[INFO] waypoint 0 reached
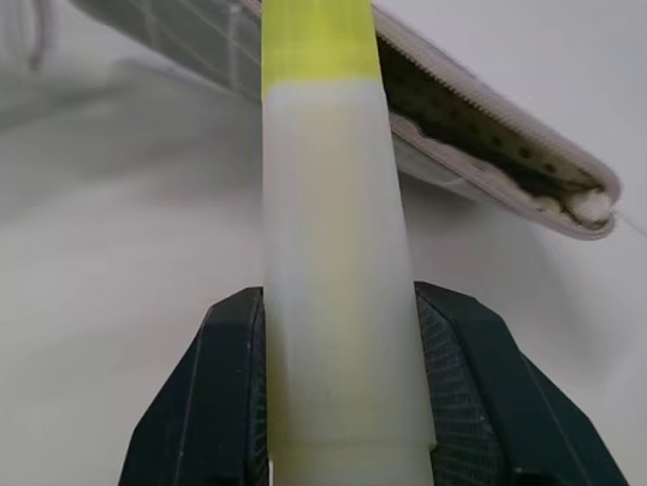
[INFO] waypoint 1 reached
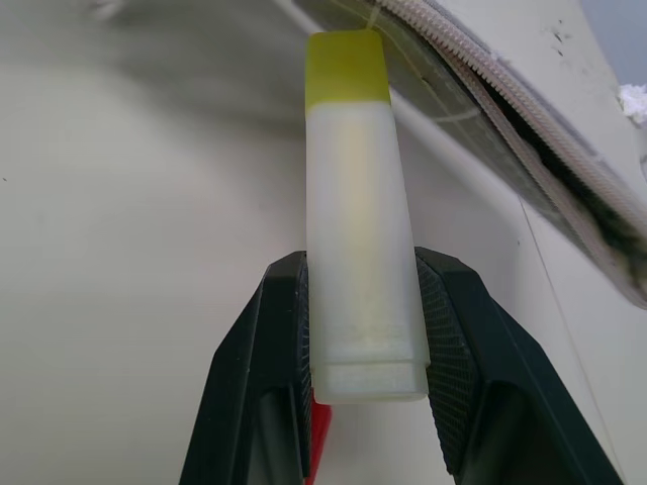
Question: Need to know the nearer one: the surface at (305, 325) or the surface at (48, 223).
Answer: The surface at (305, 325)

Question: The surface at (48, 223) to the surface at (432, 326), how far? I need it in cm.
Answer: Approximately 11.5 cm

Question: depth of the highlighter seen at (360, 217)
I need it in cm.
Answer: Approximately 9.0 cm

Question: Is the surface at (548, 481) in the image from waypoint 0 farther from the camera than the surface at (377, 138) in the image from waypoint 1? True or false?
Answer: False

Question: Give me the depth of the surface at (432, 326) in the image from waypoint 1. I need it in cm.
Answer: Approximately 7.5 cm

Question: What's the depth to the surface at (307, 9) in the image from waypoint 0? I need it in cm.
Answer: Approximately 12.0 cm

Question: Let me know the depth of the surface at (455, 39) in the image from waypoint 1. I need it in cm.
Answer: Approximately 8.5 cm

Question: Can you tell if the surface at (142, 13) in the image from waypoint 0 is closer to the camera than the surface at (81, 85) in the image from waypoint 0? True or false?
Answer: True

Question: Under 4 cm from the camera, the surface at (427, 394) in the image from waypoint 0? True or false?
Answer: False

